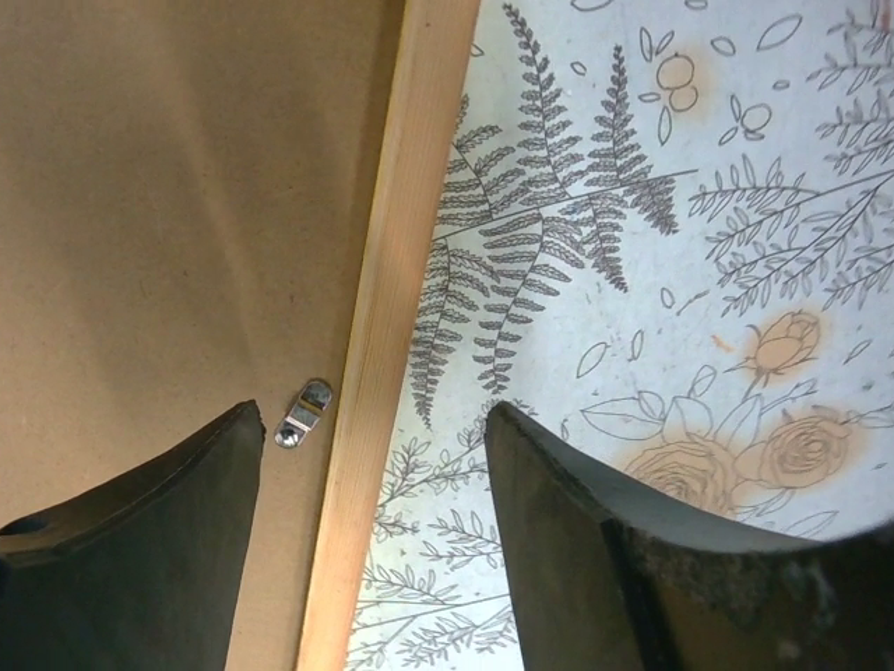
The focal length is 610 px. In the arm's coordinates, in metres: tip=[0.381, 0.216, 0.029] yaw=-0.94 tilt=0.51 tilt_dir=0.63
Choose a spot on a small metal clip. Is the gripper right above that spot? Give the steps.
Small metal clip: at (314, 397)
Where the gripper would land: (373, 382)
Offset right in the picture: about -0.017 m
Offset up in the picture: about -0.004 m
Picture right, in the arm's axes = (cos(yaw), sin(yaw)) = (cos(-0.94), sin(-0.94)) = (0.590, -0.808)
Picture up, in the arm's axes = (-sin(yaw), cos(yaw)) = (0.808, 0.590)
Move = offset right * picture right + offset up * picture up = -0.017 * (0.590, -0.808) + (-0.004) * (0.808, 0.590) = (-0.013, 0.011) m
Goal = tip + move = (0.381, 0.216) + (-0.013, 0.011) = (0.368, 0.227) m
Length of the move = sqrt((-0.013)^2 + 0.011^2) = 0.017 m
Lined up (within 0.02 m)? 0.017 < 0.02, so yes
